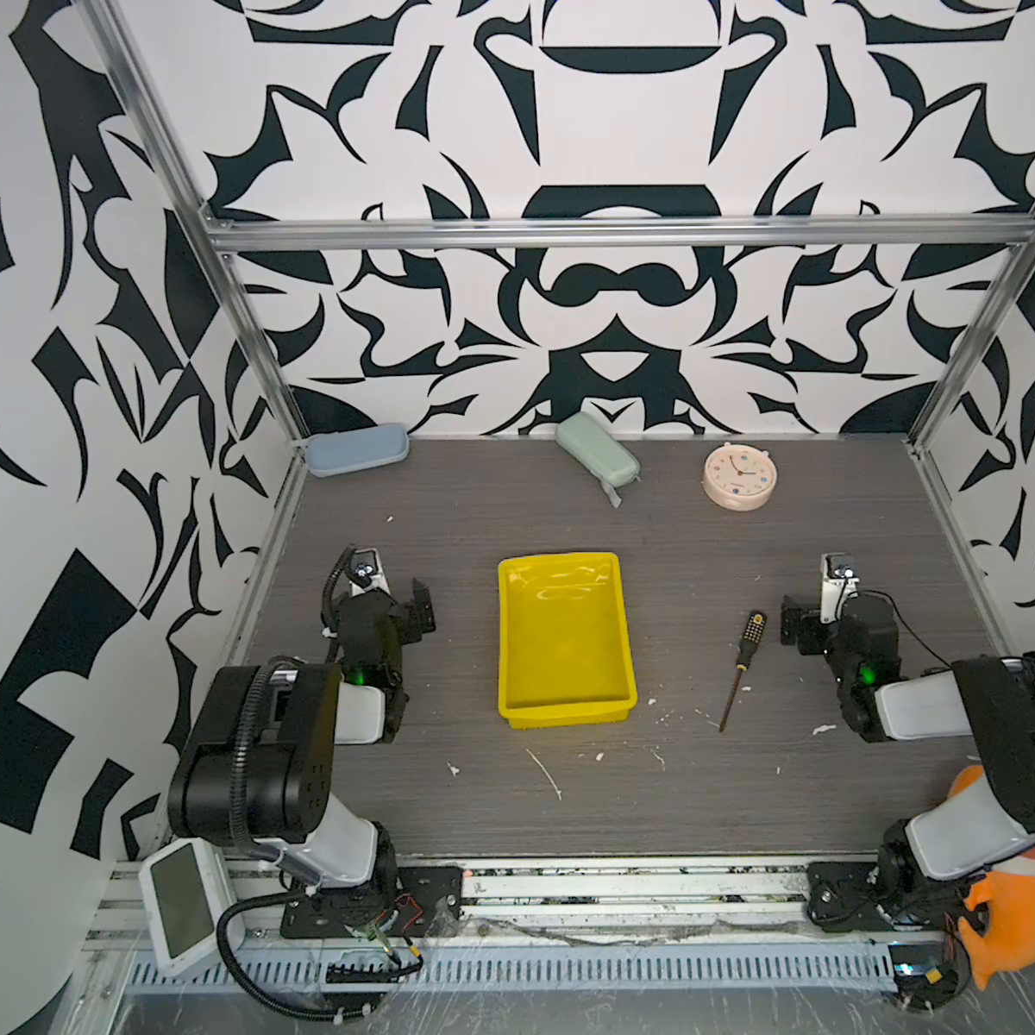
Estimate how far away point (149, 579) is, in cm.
86.2
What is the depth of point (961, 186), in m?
0.924
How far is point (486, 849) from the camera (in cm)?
79.4
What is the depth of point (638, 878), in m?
0.775
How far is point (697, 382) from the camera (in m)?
1.195
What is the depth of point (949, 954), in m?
0.719
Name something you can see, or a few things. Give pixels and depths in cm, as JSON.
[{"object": "green glasses case", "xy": [614, 468], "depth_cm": 115.4}, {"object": "pink round clock", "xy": [737, 478], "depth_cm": 114.3}]
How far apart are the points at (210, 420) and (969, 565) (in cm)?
125.5
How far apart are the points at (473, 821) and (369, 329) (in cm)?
77.9
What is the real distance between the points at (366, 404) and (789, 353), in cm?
77.6
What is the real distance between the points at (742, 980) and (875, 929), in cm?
16.1
